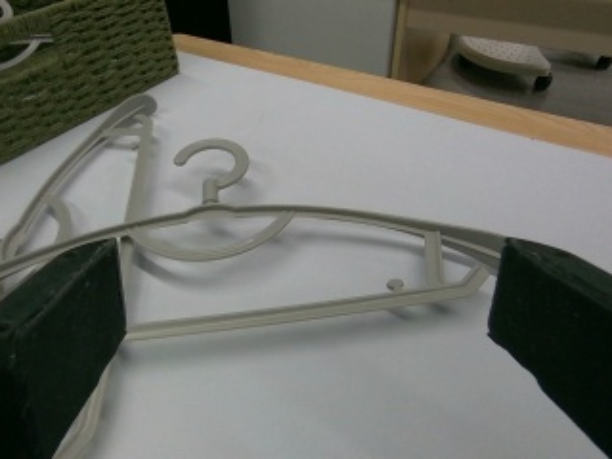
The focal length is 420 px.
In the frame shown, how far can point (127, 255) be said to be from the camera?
0.947 ft

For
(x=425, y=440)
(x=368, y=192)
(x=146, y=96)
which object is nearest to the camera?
(x=425, y=440)

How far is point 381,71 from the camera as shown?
1.556m

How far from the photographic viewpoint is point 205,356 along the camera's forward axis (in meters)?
0.246

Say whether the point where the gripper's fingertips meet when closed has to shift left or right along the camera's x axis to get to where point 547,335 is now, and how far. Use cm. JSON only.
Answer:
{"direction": "right", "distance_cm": 4.6}

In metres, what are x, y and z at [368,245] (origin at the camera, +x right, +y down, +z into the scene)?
(0.045, 0.012, 0.311)

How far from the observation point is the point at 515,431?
21.7 centimetres

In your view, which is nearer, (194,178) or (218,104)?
(194,178)

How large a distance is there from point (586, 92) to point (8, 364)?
2.068 meters

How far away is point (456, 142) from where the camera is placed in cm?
40.6

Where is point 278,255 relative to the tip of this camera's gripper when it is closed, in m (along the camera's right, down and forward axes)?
(-0.020, 0.012, 0.191)

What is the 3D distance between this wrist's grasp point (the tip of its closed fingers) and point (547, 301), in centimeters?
5.6

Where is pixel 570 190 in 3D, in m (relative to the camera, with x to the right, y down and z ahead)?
(0.211, -0.031, 0.352)

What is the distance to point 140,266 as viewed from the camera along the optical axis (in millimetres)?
298

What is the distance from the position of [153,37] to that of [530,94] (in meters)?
1.647

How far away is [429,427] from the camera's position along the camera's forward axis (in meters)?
0.218

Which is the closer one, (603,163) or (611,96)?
(603,163)

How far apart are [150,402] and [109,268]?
0.173 m

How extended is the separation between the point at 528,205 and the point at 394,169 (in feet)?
0.355

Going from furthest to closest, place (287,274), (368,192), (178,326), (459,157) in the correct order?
(459,157)
(368,192)
(287,274)
(178,326)

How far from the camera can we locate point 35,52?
0.391 meters

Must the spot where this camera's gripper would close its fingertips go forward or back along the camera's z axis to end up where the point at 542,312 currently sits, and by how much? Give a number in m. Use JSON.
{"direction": "back", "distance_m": 0.030}

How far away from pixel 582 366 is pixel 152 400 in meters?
0.214

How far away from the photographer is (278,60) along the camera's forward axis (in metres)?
0.599

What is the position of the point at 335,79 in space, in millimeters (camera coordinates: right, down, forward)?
(38, -197, 550)

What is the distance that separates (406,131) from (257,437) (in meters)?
0.319

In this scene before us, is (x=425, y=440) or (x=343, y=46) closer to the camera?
(x=425, y=440)
